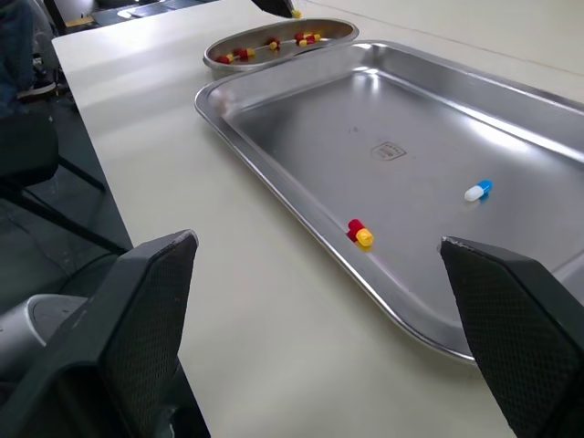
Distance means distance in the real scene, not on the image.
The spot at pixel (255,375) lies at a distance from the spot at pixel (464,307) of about 4 in.
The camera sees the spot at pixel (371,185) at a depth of 9 in.
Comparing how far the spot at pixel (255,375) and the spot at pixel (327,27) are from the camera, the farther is the spot at pixel (327,27).
